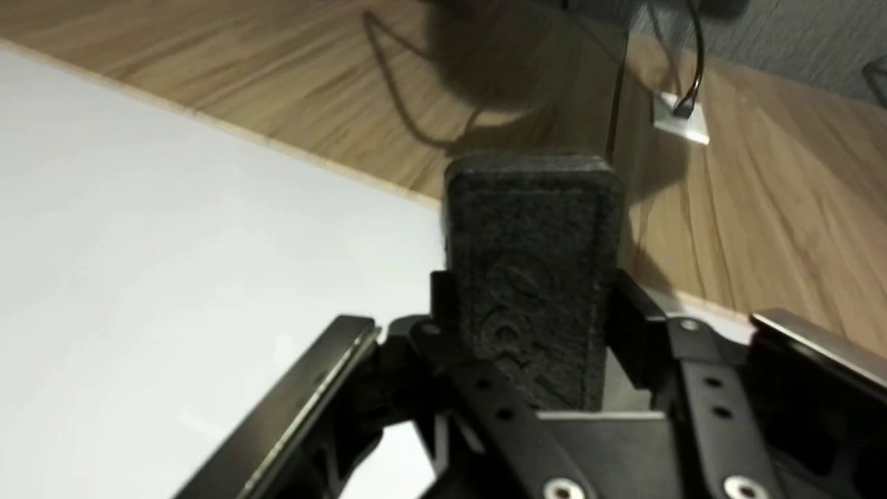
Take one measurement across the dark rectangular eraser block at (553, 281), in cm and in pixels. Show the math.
Real size ≈ 4.8 cm
Endpoints: (456, 281), (610, 281)
Size in pixels = 610 − 456 = 154 px
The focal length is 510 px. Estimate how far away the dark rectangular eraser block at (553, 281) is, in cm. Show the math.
Depth = focal length × real size ÷ size in pixels = 510 × 4.8 ÷ 154 = 15.9 cm
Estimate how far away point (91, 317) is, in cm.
32.6
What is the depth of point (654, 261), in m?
0.508
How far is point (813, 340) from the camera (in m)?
0.117
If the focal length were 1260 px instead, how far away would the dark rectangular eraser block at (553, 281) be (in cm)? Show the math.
Depth = focal length × real size ÷ size in pixels = 1260 × 4.8 ÷ 154 = 39.3 cm
